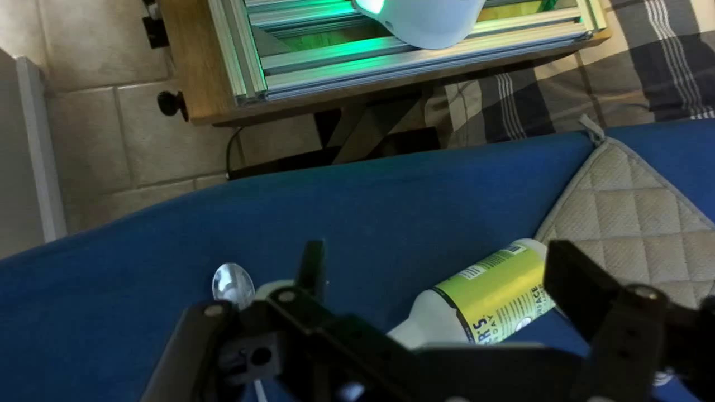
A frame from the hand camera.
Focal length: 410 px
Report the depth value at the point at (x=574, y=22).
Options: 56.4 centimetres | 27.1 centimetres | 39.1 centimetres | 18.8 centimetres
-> 56.4 centimetres
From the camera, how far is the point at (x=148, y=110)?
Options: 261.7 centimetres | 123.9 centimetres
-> 123.9 centimetres
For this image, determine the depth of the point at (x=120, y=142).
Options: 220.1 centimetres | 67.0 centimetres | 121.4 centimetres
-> 121.4 centimetres
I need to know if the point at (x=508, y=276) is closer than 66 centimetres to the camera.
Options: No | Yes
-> Yes
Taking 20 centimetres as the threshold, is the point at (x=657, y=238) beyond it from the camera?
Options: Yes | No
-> Yes
